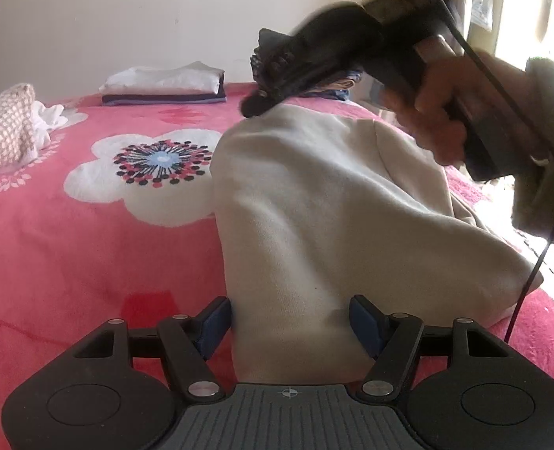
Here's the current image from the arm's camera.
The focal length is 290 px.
### Compare the spot at (428, 58) with the spot at (186, 274): which one is closer to the camera?
spot at (428, 58)

### Compare the cream garment seen at (329, 212) with the spot at (175, 253): which one is closer to the camera?
cream garment seen at (329, 212)

### Compare the bed seen at (54, 251) with the spot at (208, 112): which one is closer to the camera?
bed seen at (54, 251)

### Compare the spot at (201, 380) with the spot at (164, 154): which one is closer to the camera?
spot at (201, 380)

### How far would I have to move to get from the cream garment seen at (329, 212) to the spot at (428, 58) in a straight line? (Unit: centimeters)
11.3

### In this picture, how far from the camera is the spot at (389, 281)? (Unit: centimeters)
15.0

